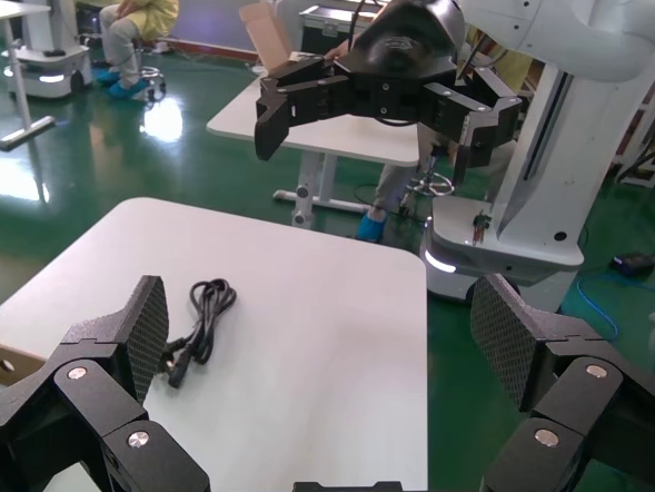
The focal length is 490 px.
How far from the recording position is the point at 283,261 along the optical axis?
33.20 inches

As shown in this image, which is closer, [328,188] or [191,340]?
[191,340]

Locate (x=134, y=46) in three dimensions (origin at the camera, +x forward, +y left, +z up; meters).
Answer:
(3.753, 1.543, 1.591)

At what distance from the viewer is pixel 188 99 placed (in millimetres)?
4129

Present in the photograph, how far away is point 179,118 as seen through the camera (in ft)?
12.14

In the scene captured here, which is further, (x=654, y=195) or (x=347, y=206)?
(x=654, y=195)

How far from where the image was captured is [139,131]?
11.040ft

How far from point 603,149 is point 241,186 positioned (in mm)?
1807

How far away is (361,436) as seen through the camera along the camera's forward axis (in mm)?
553

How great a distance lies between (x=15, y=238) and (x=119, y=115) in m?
1.81

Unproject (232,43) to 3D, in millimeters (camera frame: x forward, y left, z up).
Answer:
(5056, 1002, 2122)

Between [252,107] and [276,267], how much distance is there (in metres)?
0.84

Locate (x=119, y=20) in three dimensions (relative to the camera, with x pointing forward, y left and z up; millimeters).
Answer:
(3553, 1573, 1704)

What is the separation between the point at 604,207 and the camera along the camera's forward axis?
11.259 feet

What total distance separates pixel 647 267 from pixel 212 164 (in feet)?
8.21

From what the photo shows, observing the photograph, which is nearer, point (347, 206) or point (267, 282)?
point (267, 282)

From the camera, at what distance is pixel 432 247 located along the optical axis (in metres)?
2.02

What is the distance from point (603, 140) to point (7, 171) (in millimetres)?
2906

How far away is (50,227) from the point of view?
2208mm

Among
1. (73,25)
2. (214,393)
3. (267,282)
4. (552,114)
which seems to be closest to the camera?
(214,393)

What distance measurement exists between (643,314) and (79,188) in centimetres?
290.9

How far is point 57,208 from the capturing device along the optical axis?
7.729 feet

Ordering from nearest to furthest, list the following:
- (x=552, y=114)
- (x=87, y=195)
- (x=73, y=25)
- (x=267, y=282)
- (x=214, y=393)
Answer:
(x=214, y=393) → (x=267, y=282) → (x=552, y=114) → (x=87, y=195) → (x=73, y=25)
